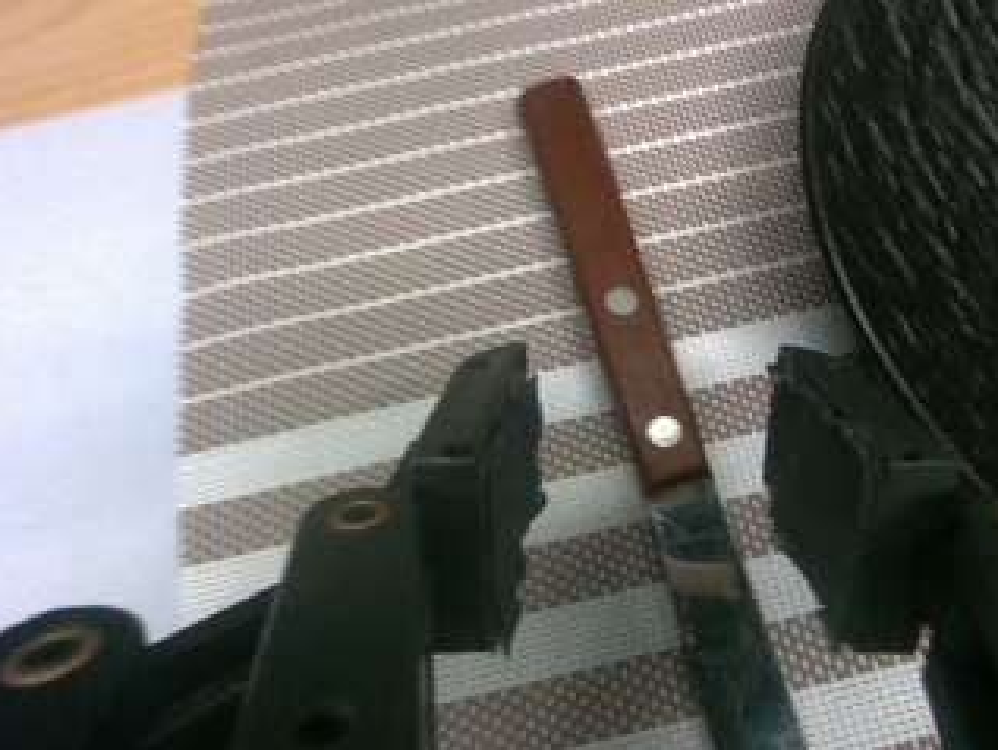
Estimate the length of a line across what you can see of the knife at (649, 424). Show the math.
Physical size ~ 1.3 cm
Edges: (624, 433), (690, 412)
Size in the image = sqrt((690 - 624)**2 + (433 - 412)**2) = 69 px
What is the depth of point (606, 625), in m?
0.12
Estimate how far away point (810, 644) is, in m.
0.12
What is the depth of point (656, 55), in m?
0.17
